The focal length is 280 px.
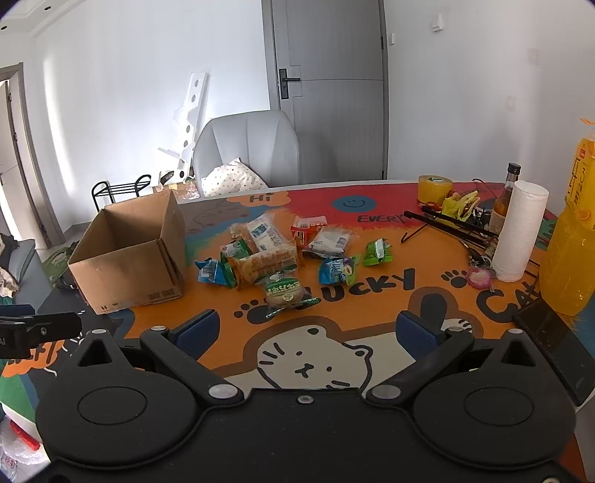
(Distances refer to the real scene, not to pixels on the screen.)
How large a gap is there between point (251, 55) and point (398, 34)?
101.7cm

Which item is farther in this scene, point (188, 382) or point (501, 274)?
point (501, 274)

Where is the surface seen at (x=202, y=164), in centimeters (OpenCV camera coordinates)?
(-44.2, -34.3, 108.9)

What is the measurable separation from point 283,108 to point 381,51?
860 millimetres

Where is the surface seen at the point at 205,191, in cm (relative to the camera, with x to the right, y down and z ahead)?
(-40.6, -21.9, 105.8)

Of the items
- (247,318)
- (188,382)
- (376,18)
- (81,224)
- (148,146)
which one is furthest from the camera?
(81,224)

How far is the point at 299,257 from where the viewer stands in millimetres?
411

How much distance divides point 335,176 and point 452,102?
1.225 metres

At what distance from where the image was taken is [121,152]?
1.879 m

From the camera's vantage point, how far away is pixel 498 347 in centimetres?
6.8

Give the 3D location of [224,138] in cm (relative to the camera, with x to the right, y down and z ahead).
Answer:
(-35.8, -46.9, 112.2)

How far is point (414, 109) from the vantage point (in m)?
1.410

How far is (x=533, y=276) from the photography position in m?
0.337

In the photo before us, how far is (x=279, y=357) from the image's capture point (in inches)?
10.96

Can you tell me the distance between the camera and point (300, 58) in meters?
1.642

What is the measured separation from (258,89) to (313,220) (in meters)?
1.701

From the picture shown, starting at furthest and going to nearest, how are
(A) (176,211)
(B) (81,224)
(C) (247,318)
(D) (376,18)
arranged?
(B) (81,224) → (D) (376,18) → (A) (176,211) → (C) (247,318)

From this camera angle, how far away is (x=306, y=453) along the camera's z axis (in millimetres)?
39

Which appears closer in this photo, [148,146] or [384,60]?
[384,60]

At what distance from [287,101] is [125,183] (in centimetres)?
154.1

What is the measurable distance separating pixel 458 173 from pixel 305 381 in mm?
1144

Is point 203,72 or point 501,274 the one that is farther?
point 203,72

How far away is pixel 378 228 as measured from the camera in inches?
19.22
